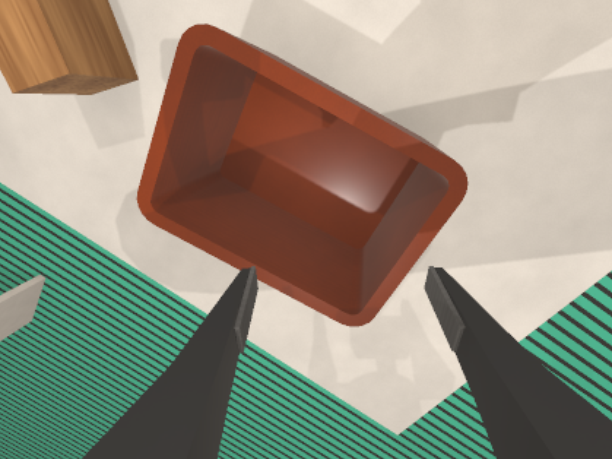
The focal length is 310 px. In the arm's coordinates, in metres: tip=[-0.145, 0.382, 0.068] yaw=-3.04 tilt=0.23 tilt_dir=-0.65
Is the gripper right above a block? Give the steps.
Block: pixel (41, 13)
Going straight down, the gripper lands at: (356, 192)
Offset right in the picture ≈ -0.165 m
Offset up in the picture ≈ 0.101 m
Picture right, in the arm's axes = (cos(yaw), sin(yaw)) = (cos(-3.04), sin(-3.04)) = (-0.995, -0.101)
Picture up, in the arm's axes = (-sin(yaw), cos(yaw)) = (0.101, -0.995)
Move = offset right × picture right + offset up × picture up = -0.165 × (-0.995, -0.101) + 0.101 × (0.101, -0.995) = (0.174, -0.084) m
Target = tip + move = (-0.145, 0.382) + (0.174, -0.084) = (0.029, 0.298) m
Distance to move = √(0.174² + (-0.084)²) = 0.193 m
Lined up (within 0.02 m)? 0.193 ≥ 0.02, so no
